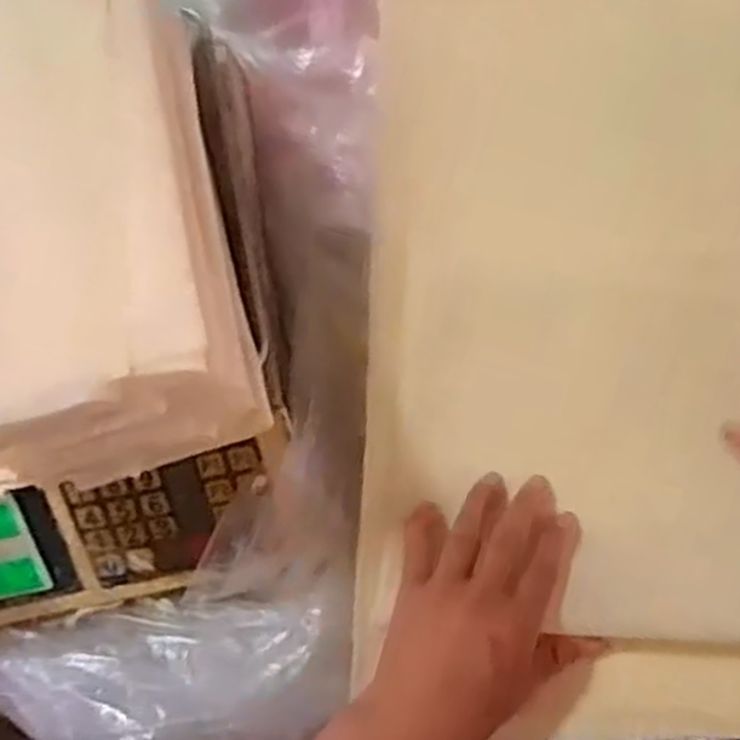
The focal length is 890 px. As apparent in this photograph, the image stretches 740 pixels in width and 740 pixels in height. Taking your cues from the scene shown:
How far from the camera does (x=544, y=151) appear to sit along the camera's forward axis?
0.55 m

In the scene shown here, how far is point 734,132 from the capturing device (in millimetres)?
526

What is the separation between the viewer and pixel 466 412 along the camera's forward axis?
0.51 meters

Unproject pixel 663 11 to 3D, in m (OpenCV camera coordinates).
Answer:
(0.191, -0.231, 0.573)

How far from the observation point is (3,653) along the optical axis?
0.53 m

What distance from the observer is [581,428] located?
1.650ft

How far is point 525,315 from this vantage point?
20.59 inches

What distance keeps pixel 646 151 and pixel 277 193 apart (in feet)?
0.77

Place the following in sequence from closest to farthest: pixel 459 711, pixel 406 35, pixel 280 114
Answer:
pixel 459 711 → pixel 406 35 → pixel 280 114

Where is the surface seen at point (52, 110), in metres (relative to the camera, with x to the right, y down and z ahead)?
(-0.140, -0.116, 0.451)

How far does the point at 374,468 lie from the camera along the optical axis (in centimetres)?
49.1

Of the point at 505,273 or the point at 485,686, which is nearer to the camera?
the point at 485,686

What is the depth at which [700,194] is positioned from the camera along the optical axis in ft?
1.69

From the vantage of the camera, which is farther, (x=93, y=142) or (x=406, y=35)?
(x=406, y=35)

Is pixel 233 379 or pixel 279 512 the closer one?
pixel 233 379

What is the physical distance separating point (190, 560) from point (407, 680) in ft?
0.57

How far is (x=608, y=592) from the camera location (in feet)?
1.47

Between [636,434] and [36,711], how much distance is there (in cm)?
36.6

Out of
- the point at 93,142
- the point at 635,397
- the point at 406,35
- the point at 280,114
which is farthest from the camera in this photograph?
the point at 280,114

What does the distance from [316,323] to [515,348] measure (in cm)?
12.2

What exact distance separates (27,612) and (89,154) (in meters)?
0.26

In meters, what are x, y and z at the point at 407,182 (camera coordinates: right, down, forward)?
(0.025, -0.111, 0.547)

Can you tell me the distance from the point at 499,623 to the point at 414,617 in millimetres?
42
